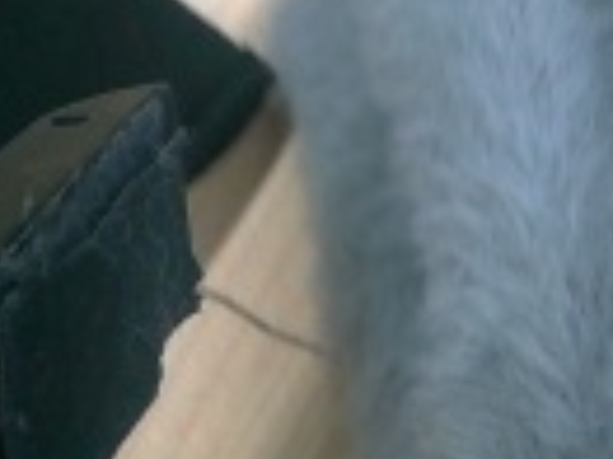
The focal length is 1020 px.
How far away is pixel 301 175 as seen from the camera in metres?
0.15

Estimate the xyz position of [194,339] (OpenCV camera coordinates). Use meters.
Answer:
(-0.014, 0.015, 0.144)

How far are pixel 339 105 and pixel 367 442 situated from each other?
0.146ft

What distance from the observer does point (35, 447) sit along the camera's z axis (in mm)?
79

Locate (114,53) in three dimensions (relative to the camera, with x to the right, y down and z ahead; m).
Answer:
(-0.025, -0.024, 0.143)

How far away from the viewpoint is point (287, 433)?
0.462ft

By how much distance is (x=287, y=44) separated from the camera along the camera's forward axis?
0.475 ft

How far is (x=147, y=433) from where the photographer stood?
140 mm

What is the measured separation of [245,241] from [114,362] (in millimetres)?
57

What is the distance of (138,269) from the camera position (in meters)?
0.10

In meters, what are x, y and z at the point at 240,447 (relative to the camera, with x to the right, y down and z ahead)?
(-0.008, 0.028, 0.140)

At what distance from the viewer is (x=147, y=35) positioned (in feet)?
0.47

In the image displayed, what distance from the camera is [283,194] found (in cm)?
15.0

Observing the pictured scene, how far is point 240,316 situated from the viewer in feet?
0.48
